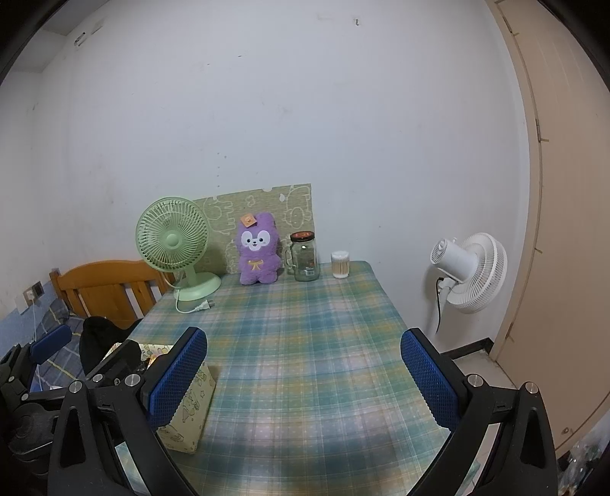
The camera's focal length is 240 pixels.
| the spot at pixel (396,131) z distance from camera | 65.2 cm |
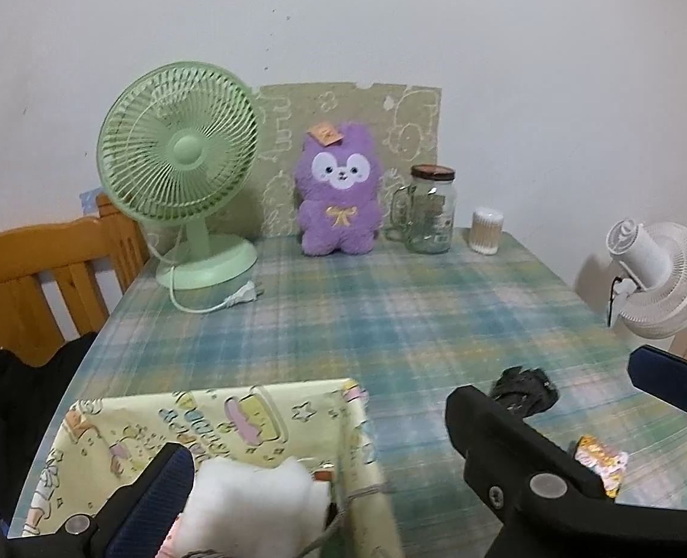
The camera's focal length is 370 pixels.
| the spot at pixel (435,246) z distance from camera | 60.5 cm |
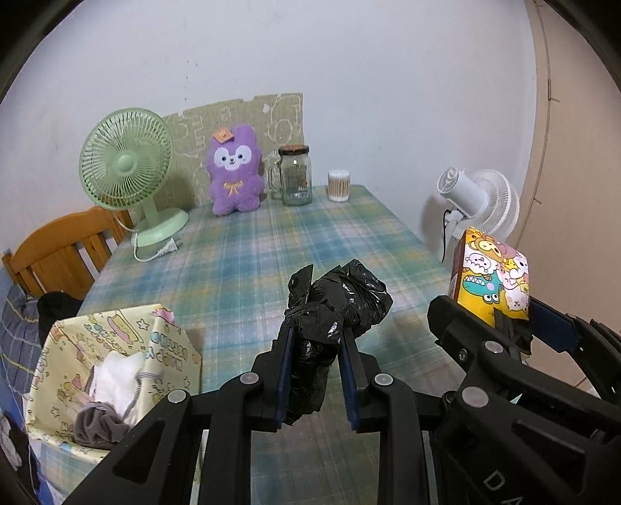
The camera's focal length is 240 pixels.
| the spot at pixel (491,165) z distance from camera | 71.2 cm |
